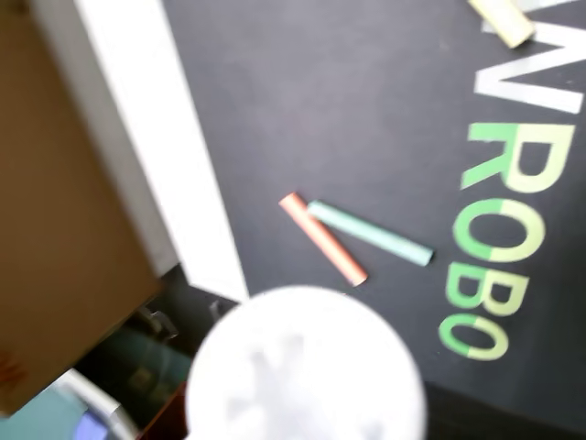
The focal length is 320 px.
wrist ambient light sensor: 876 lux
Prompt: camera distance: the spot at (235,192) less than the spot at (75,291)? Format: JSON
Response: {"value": true}

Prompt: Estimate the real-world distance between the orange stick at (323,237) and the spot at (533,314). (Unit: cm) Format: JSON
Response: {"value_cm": 12.7}

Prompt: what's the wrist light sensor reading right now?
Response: 876 lux

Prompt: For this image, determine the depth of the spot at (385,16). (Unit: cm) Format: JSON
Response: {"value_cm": 13.9}

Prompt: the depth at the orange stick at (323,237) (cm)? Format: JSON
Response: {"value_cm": 21.3}

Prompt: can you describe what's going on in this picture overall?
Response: a few chalk-like sticks, one reddish-orange, one teal and one pale yellow, are lying on a dark surface with big letters printed on it. a blurry white round thing pokes in at the bottom, and there's a brown cardboard-looking panel and some clutter off to the left.

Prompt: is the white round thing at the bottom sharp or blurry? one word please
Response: blurry

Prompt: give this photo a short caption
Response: colored sticks resting on a dark mat with "robo" lettering, seen from a robot's wrist or gripper camera.

